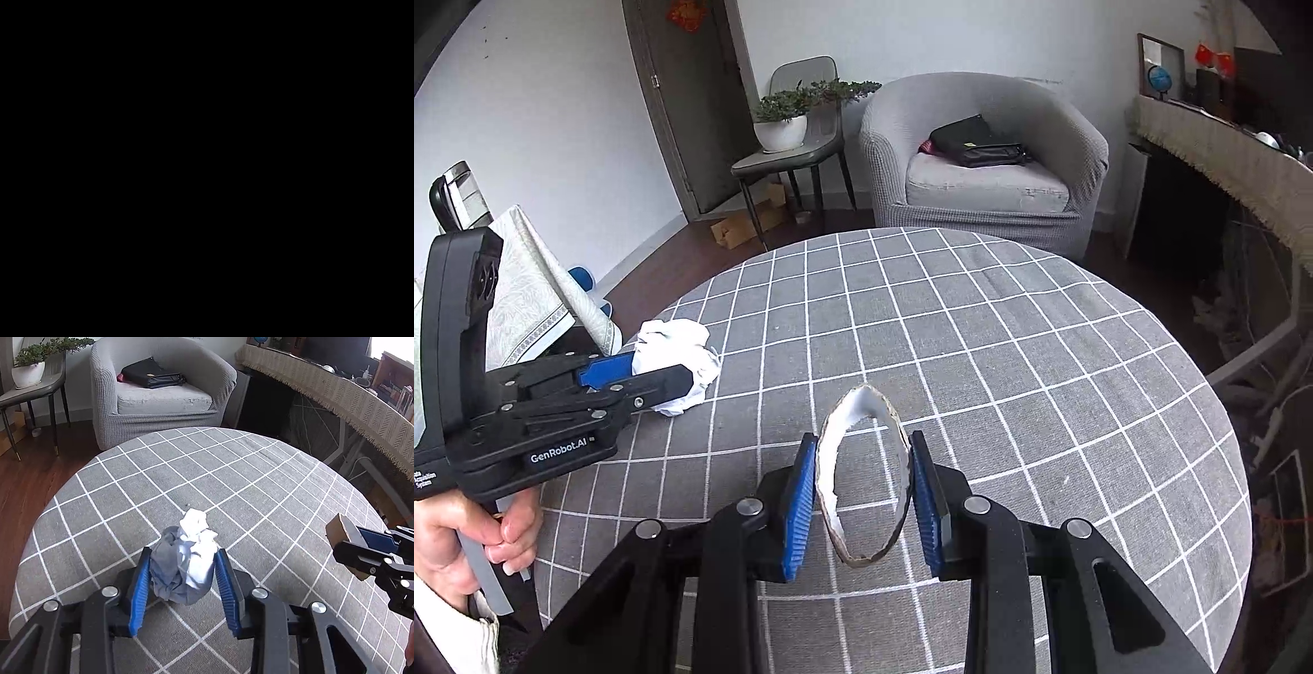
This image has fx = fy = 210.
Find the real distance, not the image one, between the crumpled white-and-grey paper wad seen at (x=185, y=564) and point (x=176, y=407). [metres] approximately 0.915 m
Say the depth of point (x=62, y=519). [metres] approximately 0.146 m
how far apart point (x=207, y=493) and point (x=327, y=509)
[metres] approximately 0.164 m
